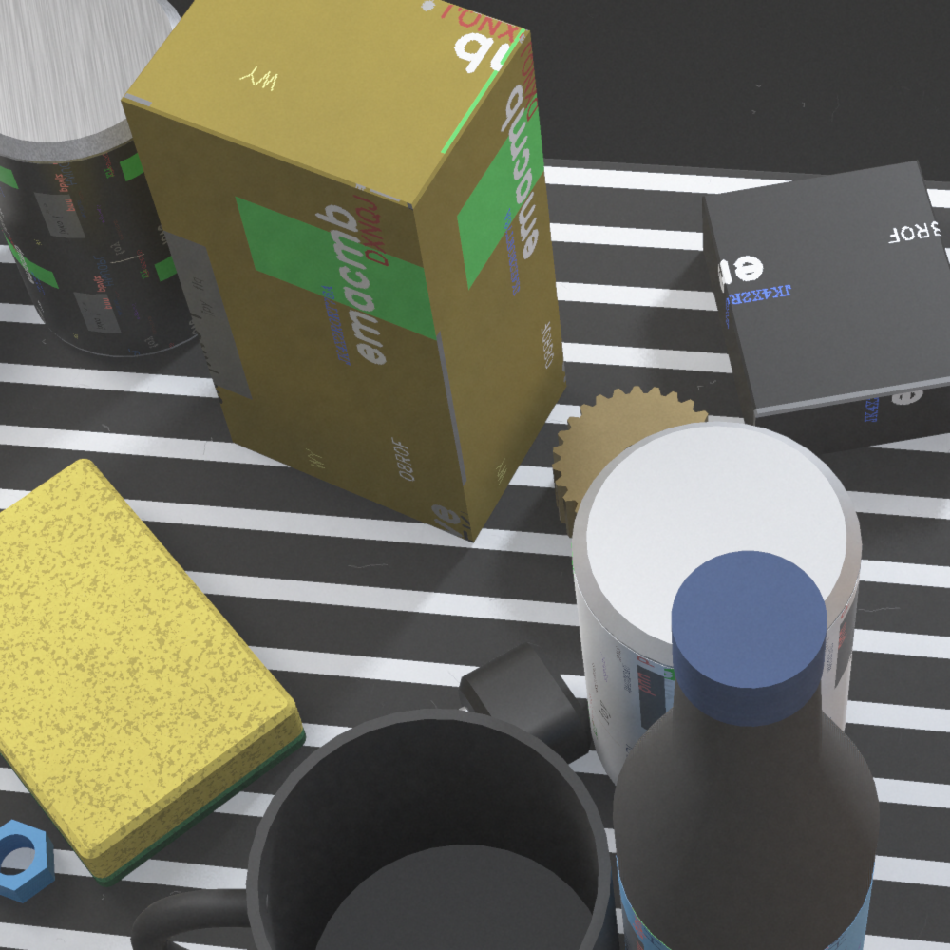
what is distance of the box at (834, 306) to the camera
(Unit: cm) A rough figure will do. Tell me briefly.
Maybe 74 cm.
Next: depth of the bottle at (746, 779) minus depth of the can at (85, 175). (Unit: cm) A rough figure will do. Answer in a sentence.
That's about -22 cm.
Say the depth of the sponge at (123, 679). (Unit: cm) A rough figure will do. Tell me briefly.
About 70 cm.
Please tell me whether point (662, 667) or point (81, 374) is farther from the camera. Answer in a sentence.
Point (81, 374), it's more distant.
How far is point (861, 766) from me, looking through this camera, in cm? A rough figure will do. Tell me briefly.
About 54 cm.
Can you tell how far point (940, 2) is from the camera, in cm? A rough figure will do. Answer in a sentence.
I'd say 179 cm.
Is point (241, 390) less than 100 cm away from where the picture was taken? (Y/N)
Y
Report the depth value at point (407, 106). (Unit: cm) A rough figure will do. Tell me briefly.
Around 62 cm.
